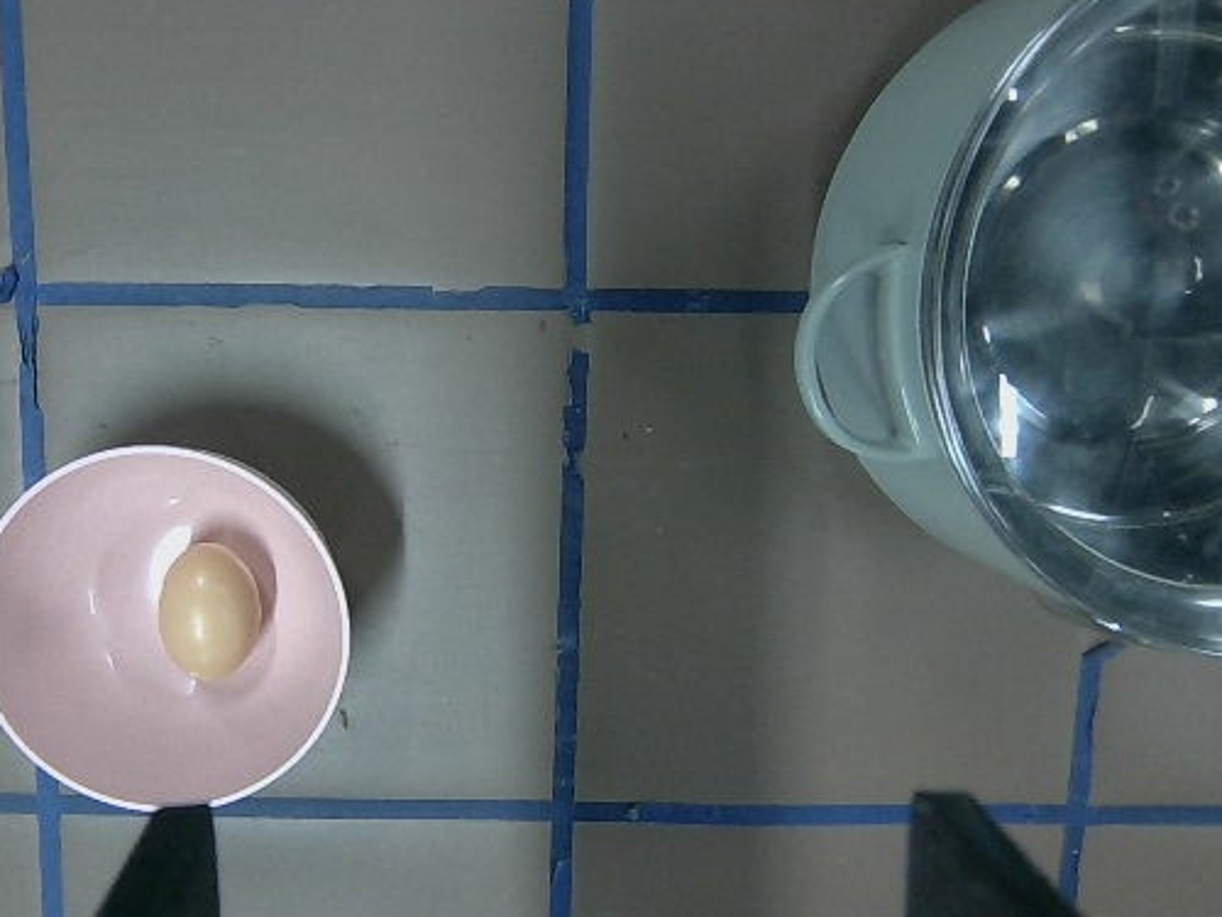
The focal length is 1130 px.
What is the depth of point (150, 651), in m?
0.507
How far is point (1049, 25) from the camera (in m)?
0.344
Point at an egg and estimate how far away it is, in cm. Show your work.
Location: (208, 607)
Edges: (210, 544), (210, 678)
Apparent span = 678 - 544 = 134 px
Actual span ≈ 5.6 cm
Distance from the camera = focal length × actual span / apparent span = 1130 × 5.6 / 134 = 47.2 cm
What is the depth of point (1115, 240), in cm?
44.7
